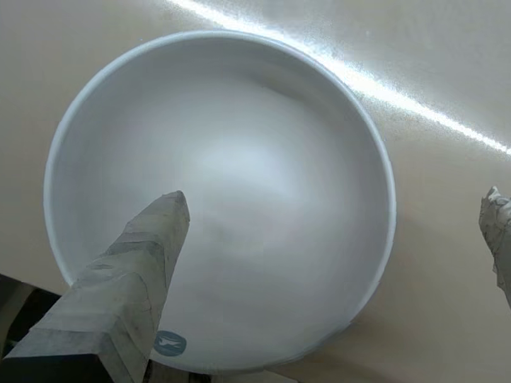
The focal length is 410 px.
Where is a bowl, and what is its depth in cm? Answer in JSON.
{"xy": [252, 176], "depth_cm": 18.8}
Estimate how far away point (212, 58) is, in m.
0.135
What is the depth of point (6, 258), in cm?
19.1
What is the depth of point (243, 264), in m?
0.187
